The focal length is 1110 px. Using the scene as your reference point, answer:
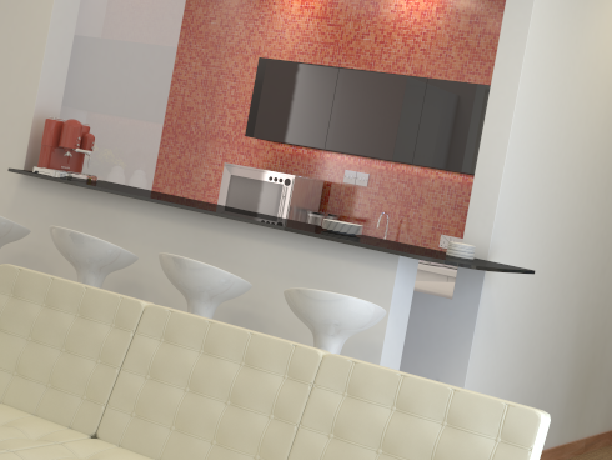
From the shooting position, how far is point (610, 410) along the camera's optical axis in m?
7.50

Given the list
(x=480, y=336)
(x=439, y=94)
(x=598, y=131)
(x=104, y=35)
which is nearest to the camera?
(x=480, y=336)

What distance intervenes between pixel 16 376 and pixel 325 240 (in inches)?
65.0

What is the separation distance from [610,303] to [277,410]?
4.08 m

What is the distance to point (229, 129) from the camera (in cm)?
974

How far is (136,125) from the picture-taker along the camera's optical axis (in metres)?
7.45

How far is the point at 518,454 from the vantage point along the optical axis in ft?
10.4

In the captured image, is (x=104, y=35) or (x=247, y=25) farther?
(x=247, y=25)

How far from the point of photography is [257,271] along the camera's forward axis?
18.2ft

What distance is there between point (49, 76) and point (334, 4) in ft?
10.7

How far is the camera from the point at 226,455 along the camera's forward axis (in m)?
3.67

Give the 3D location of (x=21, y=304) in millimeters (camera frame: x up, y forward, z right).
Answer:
(-280, 4365, -1072)

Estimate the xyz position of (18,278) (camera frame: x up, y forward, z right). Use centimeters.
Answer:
(-18, 443, -110)

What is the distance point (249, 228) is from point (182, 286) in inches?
23.1

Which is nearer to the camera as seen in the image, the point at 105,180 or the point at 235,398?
the point at 235,398

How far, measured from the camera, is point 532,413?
3178 millimetres

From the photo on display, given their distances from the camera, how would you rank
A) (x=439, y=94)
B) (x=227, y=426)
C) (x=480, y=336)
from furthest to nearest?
(x=439, y=94), (x=480, y=336), (x=227, y=426)

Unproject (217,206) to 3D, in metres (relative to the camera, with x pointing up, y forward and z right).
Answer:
(0.13, 6.23, -0.48)

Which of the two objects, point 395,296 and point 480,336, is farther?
point 480,336

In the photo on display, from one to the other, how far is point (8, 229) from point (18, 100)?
38.3 inches

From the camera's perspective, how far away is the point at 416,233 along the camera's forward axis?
8.60m

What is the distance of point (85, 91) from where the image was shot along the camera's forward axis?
23.1ft

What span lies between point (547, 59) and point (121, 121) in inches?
116
